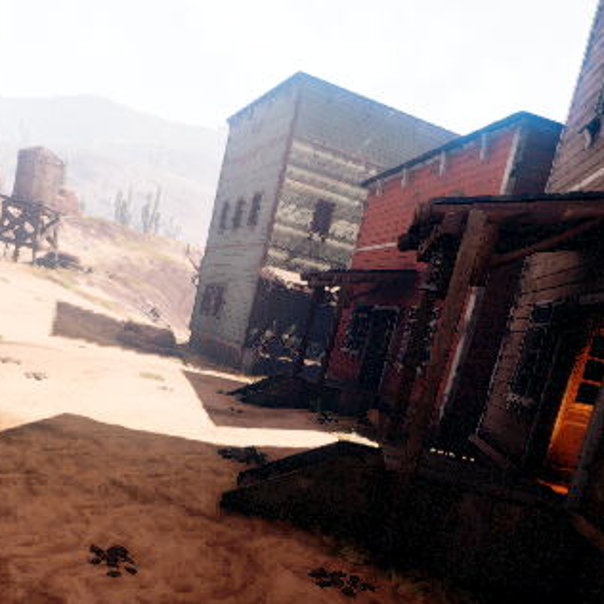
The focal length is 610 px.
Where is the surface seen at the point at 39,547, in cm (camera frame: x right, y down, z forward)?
(-218, 203, 462)

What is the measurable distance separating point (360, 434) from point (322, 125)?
49.2ft

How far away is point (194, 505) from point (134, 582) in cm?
215

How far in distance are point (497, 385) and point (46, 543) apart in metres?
8.21

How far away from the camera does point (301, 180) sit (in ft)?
80.2

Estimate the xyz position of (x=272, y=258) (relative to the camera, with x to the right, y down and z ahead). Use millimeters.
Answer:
(-1236, -1477, 24124)

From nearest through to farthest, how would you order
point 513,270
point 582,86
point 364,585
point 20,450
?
point 364,585 < point 20,450 < point 582,86 < point 513,270

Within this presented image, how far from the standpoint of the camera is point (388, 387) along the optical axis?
617 inches

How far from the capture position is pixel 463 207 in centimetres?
641

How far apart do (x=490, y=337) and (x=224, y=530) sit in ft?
28.3

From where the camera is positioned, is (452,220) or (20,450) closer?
(452,220)

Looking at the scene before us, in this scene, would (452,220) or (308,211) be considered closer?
(452,220)

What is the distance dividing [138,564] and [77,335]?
19.9 meters

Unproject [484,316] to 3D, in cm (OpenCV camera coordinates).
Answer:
(368, 40, 1308)

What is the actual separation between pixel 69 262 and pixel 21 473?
1433 inches

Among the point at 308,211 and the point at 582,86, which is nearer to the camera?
the point at 582,86

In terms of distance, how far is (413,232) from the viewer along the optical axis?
26.9ft

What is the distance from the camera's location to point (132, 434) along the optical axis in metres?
9.35

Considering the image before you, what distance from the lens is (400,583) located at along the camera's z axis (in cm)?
576

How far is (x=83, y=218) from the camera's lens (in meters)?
53.9

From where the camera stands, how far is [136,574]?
15.1ft

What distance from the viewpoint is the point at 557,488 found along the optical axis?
757cm

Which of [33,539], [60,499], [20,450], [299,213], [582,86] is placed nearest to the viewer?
[33,539]
